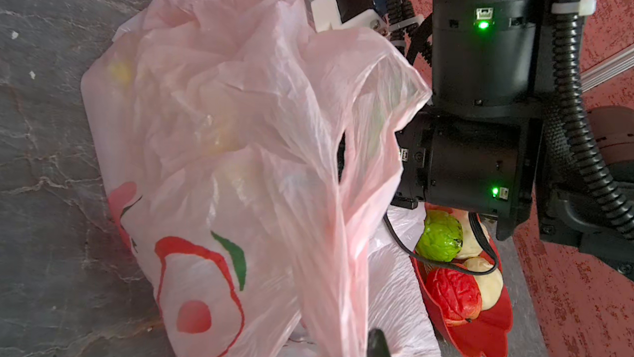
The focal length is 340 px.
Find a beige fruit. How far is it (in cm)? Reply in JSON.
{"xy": [488, 283], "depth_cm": 46.5}
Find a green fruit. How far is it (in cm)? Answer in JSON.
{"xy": [442, 239], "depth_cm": 44.7}
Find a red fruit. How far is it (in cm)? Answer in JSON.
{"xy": [452, 287], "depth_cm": 42.0}
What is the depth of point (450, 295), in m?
0.41
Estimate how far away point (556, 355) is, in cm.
73.1
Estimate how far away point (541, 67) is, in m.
0.16
